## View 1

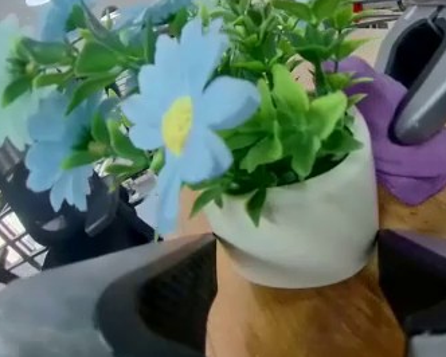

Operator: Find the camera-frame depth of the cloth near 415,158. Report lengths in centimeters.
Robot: Roughly 8.9 centimetres from the viewpoint.
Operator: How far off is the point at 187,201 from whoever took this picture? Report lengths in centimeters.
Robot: I'd say 21.5 centimetres.
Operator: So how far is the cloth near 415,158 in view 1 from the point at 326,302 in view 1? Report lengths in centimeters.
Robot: My estimate is 10.5 centimetres.
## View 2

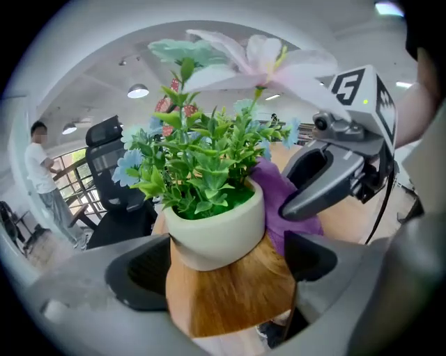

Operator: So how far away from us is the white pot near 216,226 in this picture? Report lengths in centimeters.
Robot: I'd say 8.0 centimetres.
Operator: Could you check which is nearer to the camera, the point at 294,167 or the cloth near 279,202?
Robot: The cloth near 279,202 is in front.
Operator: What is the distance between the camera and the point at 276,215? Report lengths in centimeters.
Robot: About 11.3 centimetres.
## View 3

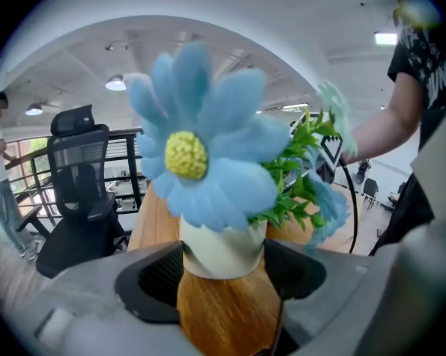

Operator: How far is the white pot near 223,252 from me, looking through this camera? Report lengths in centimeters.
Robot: It's 10.5 centimetres away.
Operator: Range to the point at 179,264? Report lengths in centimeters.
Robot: Somewhere near 8.9 centimetres.
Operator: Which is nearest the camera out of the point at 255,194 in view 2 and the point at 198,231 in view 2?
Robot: I'd say the point at 198,231 in view 2.
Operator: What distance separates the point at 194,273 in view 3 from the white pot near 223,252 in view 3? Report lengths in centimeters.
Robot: About 4.3 centimetres.
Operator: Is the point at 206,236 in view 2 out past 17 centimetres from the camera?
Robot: nope
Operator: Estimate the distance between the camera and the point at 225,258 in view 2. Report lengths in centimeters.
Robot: That's 9.6 centimetres.
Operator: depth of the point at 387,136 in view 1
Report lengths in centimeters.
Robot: It's roughly 9.4 centimetres from the lens.
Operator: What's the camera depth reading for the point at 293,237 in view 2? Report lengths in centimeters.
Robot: Around 8.9 centimetres.
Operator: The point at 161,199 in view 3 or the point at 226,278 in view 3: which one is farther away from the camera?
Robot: The farther one is the point at 161,199 in view 3.
